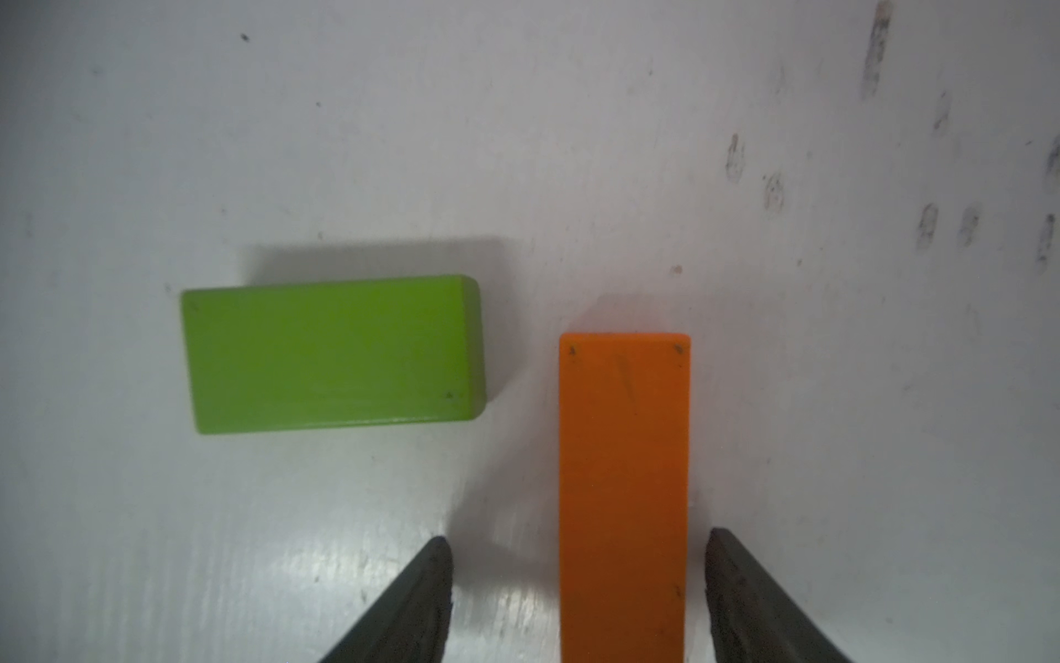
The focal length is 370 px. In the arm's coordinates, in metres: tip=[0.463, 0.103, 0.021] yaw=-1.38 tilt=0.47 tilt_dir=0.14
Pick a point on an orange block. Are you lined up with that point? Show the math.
Orange block: pixel (625, 488)
Where the gripper would land: (566, 555)
Offset right in the picture ≈ 0.011 m
Offset up in the picture ≈ 0.021 m
Picture right, in the arm's axes = (cos(yaw), sin(yaw)) = (cos(-1.38), sin(-1.38)) = (0.190, -0.982)
Picture up, in the arm's axes = (-sin(yaw), cos(yaw)) = (0.982, 0.190)
Move = offset right × picture right + offset up × picture up = 0.011 × (0.190, -0.982) + 0.021 × (0.982, 0.190) = (0.023, -0.007) m
Target = tip + move = (0.463, 0.103) + (0.023, -0.007) = (0.486, 0.096) m
Length of the move = √(0.023² + (-0.007)²) = 0.024 m
Lined up (within 0.02 m)? 0.024 ≥ 0.02, so no
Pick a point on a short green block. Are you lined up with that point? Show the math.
Short green block: pixel (333, 353)
Where the gripper would land: (566, 555)
Offset right in the picture ≈ -0.051 m
Offset up in the picture ≈ 0.048 m
Picture right, in the arm's axes = (cos(yaw), sin(yaw)) = (cos(-1.38), sin(-1.38)) = (0.190, -0.982)
Picture up, in the arm's axes = (-sin(yaw), cos(yaw)) = (0.982, 0.190)
Move = offset right × picture right + offset up × picture up = -0.051 × (0.190, -0.982) + 0.048 × (0.982, 0.190) = (0.037, 0.059) m
Target = tip + move = (0.463, 0.103) + (0.037, 0.059) = (0.500, 0.162) m
Length of the move = √(0.037² + 0.059²) = 0.070 m
Lined up (within 0.02 m)? 0.070 ≥ 0.02, so no
